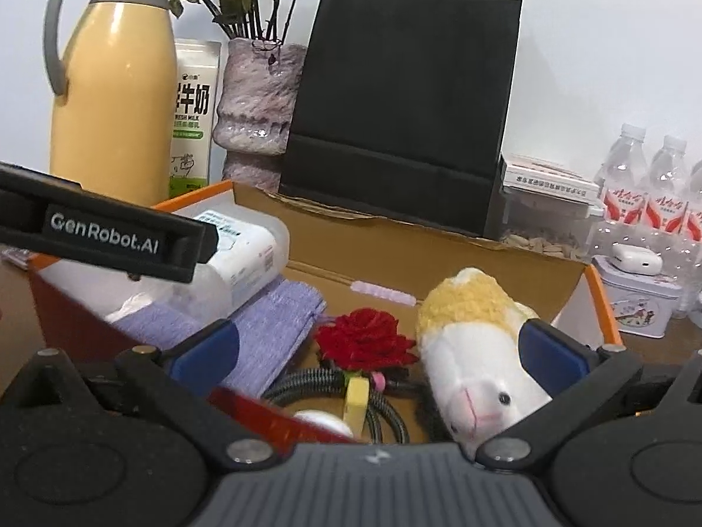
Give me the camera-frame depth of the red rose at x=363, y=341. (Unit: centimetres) 24.7
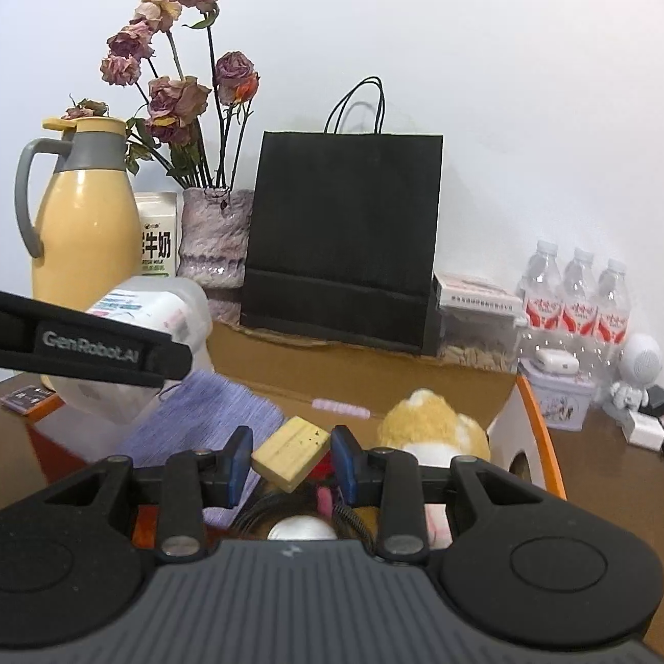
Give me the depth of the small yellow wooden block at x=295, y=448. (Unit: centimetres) 13.9
